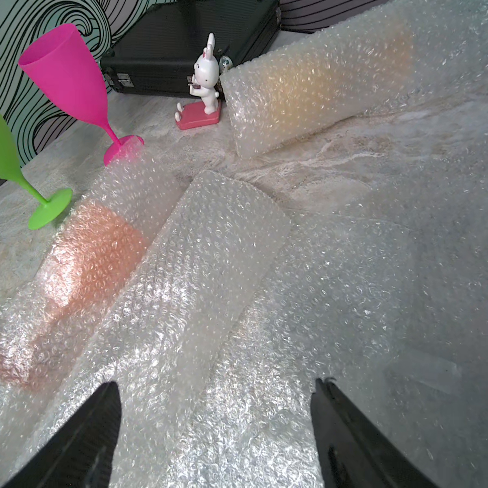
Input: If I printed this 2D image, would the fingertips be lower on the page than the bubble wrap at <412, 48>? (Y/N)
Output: Y.
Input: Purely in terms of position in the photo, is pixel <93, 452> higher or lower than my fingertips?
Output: Lower.
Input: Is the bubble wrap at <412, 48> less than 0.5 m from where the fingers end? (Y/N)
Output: Y.
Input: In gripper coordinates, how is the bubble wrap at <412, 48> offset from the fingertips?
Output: 0.225 m right, 0.133 m up, 0.304 m forward.
